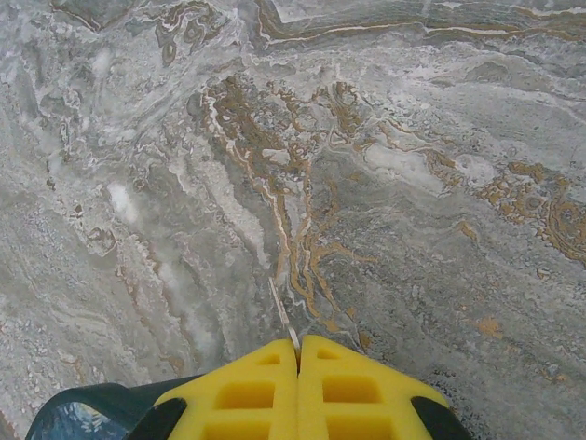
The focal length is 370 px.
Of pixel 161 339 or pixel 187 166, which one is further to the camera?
pixel 187 166

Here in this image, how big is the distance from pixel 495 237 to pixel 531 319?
0.033m

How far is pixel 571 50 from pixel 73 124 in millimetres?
284

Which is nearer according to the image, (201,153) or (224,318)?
(224,318)

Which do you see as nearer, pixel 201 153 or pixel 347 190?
pixel 347 190

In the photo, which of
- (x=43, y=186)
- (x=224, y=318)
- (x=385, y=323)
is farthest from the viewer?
(x=43, y=186)

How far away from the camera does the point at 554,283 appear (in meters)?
0.137

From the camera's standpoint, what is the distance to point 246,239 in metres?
0.182

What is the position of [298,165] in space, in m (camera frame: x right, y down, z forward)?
(0.003, -0.027, 0.184)

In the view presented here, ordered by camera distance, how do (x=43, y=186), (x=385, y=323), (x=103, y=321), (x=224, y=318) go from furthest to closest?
(x=43, y=186) → (x=103, y=321) → (x=224, y=318) → (x=385, y=323)

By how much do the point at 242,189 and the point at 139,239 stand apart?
0.067 meters

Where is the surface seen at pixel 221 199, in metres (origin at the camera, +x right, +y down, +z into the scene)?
(-0.038, -0.011, 0.193)

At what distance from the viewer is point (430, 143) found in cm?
16.5

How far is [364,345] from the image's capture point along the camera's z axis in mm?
153

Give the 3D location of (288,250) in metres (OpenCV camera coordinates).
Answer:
(-0.002, 0.014, 0.174)

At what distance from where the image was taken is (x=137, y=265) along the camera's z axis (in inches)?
7.83

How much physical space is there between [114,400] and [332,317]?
3.53 inches

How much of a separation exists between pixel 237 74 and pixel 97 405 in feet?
0.582

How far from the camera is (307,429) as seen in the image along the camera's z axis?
0.056m

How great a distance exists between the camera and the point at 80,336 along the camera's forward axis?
0.199m

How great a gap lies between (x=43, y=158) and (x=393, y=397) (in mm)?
271

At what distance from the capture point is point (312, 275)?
16.7cm

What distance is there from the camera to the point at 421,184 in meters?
0.162
